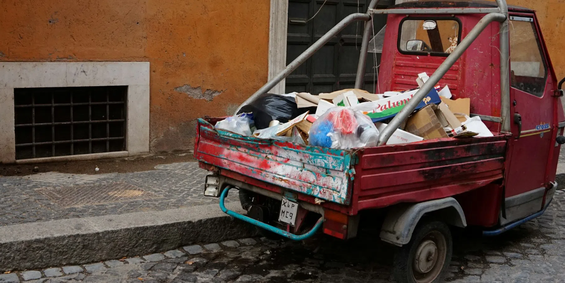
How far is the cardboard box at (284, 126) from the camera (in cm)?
382.4
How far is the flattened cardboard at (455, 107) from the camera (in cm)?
441.0
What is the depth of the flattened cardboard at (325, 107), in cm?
411.7
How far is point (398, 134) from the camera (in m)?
3.746
